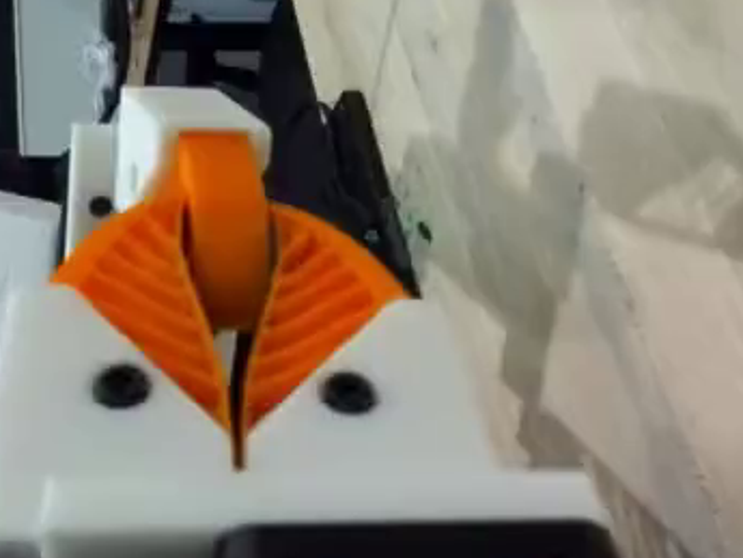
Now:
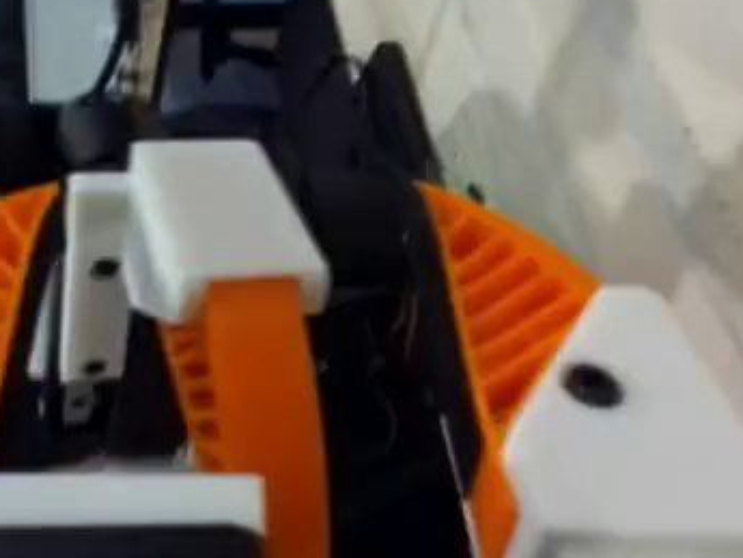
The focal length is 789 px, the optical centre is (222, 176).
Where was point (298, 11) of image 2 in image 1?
[276, 44]
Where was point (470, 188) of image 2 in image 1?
[420, 227]
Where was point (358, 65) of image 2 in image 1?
[326, 111]
